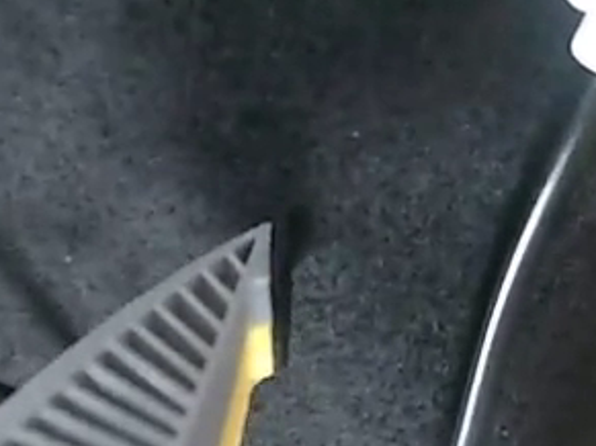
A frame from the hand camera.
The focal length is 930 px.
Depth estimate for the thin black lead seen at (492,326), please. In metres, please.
Somewhere near 0.134 metres.
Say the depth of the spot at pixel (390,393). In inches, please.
About 5.6 inches from the camera.
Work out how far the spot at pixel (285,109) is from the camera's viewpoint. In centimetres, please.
I'd say 11.8 centimetres.
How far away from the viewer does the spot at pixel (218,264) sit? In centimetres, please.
Roughly 11.7 centimetres.
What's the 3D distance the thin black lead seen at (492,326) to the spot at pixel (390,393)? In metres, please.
Around 0.019 metres.
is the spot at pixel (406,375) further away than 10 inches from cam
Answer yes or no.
No
